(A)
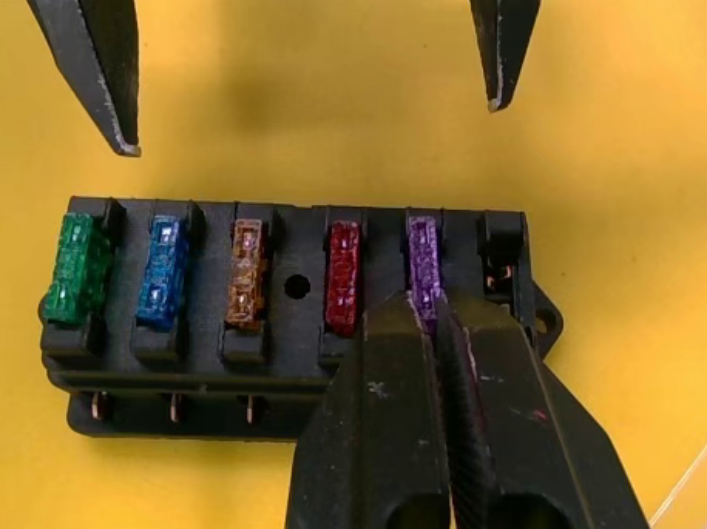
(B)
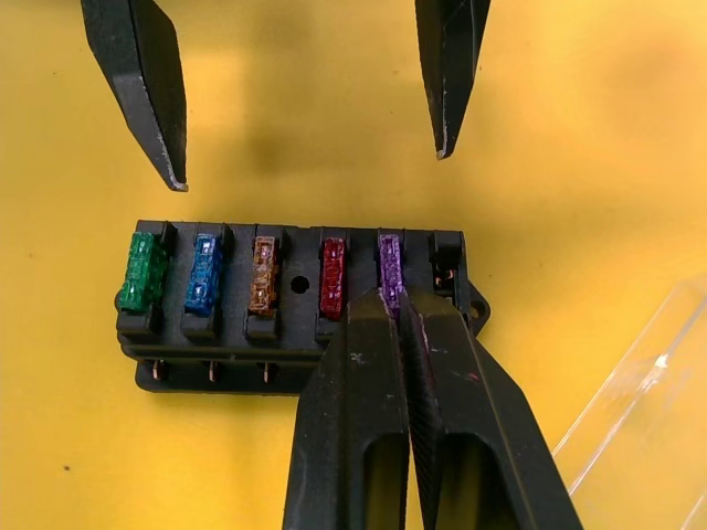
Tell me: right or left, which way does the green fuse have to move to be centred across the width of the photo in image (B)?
Right
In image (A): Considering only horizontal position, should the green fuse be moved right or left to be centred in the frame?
Right
